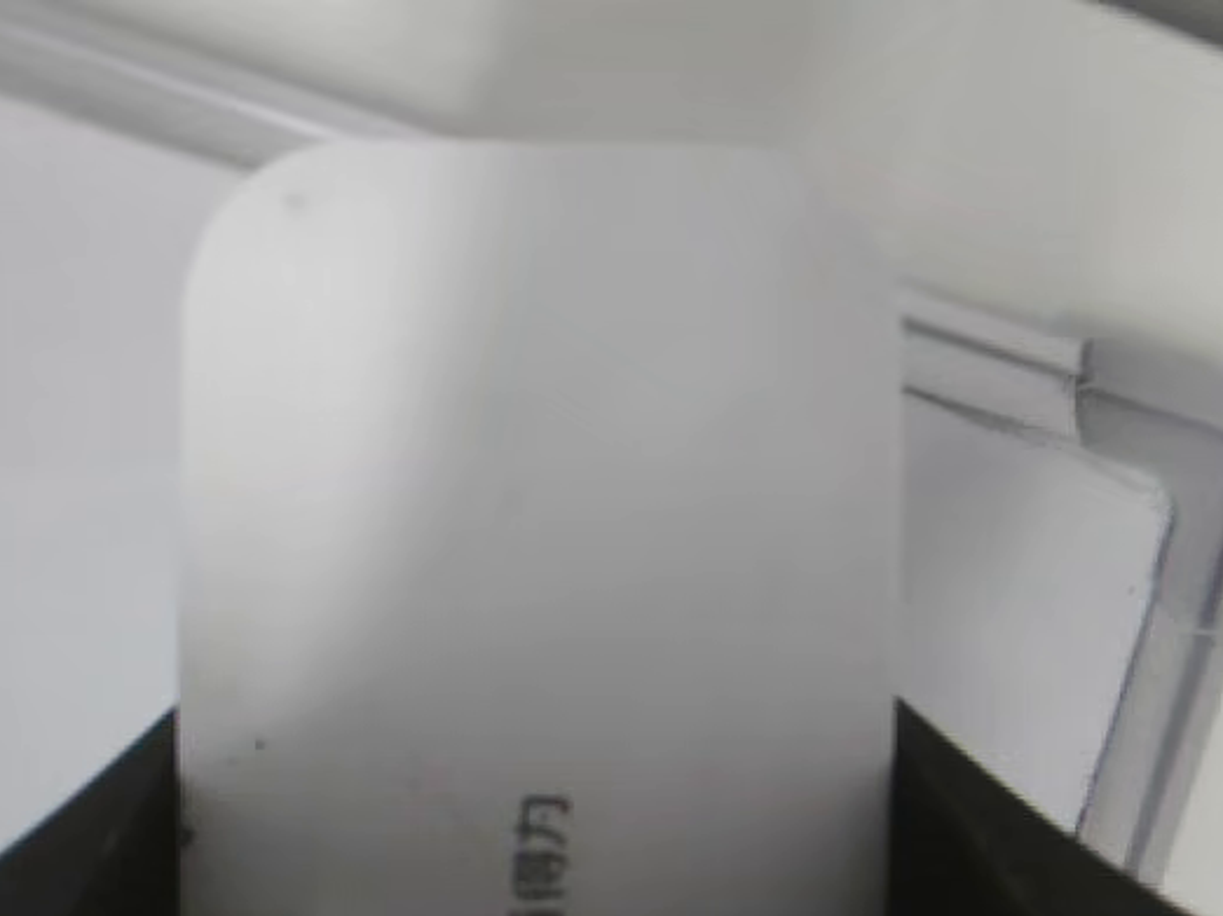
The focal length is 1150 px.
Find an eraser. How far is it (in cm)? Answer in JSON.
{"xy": [533, 636], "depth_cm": 9.4}
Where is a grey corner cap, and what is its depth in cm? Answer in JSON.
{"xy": [1210, 446], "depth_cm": 22.7}
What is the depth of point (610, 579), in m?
0.094
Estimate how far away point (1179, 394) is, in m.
0.226
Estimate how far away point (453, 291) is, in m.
0.093
